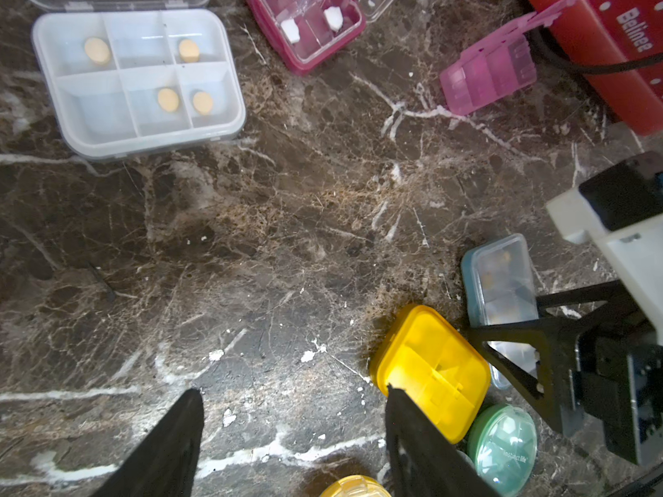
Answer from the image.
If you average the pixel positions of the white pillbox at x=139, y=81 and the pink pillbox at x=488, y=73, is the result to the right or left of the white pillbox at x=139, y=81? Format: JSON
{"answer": "right"}
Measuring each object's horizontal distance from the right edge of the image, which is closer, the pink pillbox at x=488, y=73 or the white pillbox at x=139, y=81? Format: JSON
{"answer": "the pink pillbox"}
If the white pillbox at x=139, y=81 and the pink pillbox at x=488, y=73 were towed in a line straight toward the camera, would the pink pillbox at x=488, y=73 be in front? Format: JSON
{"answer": "no"}
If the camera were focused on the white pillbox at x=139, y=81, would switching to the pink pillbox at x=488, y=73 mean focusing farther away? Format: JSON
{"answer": "yes"}
